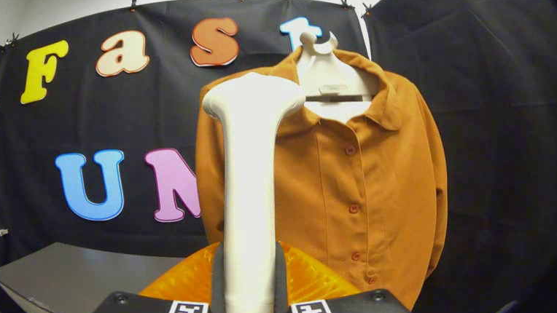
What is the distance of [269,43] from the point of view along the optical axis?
900mm

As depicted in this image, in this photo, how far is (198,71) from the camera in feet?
2.69

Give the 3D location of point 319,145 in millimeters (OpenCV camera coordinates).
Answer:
(59, -17, 338)

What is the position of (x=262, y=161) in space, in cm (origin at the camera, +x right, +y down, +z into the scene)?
(-0.9, 0.3, 14.2)

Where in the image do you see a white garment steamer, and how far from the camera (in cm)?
(248, 189), 13.2 cm

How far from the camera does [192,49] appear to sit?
809 mm

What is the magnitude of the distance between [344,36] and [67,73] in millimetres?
1296

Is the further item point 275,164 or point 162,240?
point 162,240

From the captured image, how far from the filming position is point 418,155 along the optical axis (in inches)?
14.37

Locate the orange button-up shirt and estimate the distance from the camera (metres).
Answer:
[363, 189], 0.345 metres

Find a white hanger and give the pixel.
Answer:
(325, 76)

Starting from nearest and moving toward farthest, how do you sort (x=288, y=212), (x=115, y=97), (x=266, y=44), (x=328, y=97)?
(x=288, y=212), (x=328, y=97), (x=115, y=97), (x=266, y=44)

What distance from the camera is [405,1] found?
72.2 centimetres

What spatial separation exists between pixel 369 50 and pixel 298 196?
112.4 centimetres

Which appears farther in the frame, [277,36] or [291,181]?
[277,36]

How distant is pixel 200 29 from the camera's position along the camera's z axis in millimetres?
816

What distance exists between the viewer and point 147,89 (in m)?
0.76

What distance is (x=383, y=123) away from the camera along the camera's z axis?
0.36m

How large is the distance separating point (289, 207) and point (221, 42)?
2.747 ft

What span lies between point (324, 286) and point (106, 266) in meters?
0.51
